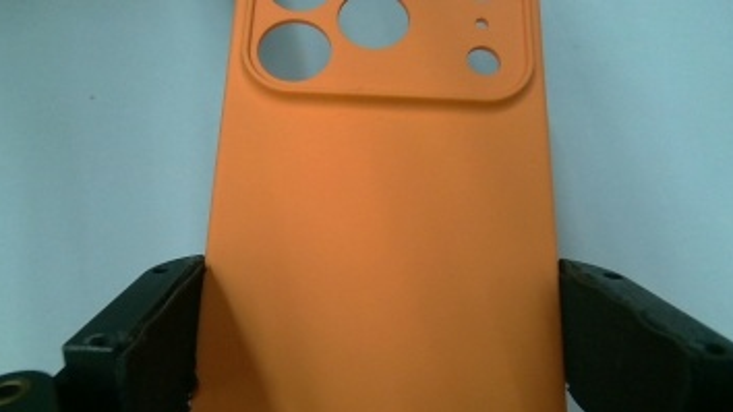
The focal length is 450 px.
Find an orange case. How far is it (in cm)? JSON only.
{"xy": [379, 392], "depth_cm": 7.8}
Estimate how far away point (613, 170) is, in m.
0.17
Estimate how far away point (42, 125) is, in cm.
18.6
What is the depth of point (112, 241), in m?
0.17
